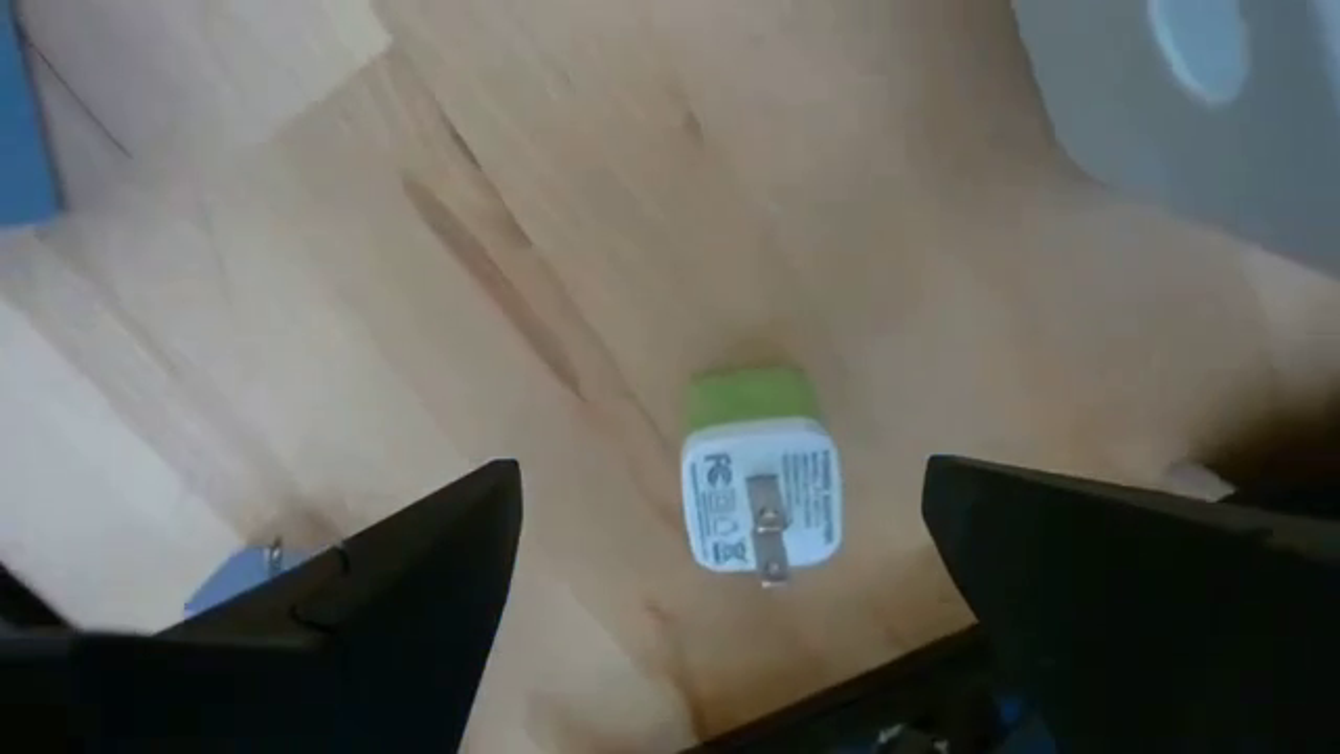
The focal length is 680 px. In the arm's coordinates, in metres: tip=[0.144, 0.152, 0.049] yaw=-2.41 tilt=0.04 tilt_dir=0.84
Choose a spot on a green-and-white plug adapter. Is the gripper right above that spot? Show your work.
Green-and-white plug adapter: pixel (761, 472)
Spot straight below the gripper: (725, 402)
Error right in the picture ≈ 0.008 m
Error up in the picture ≈ -0.011 m
Picture right, in the arm's axes = (cos(yaw), sin(yaw)) = (cos(-2.41), sin(-2.41)) = (-0.744, -0.668)
Picture up, in the arm's axes = (-sin(yaw), cos(yaw)) = (0.668, -0.744)
Move = error right × picture right + error up × picture up = 0.008 × (-0.744, -0.668) + (-0.011) × (0.668, -0.744) = (-0.013, 0.003) m
Goal = tip + move = (0.144, 0.152) + (-0.013, 0.003) = (0.131, 0.155) m
Distance to move = √((-0.013)² + 0.003²) = 0.013 m
Lined up (within 0.02 m)? 0.013 < 0.02, so yes
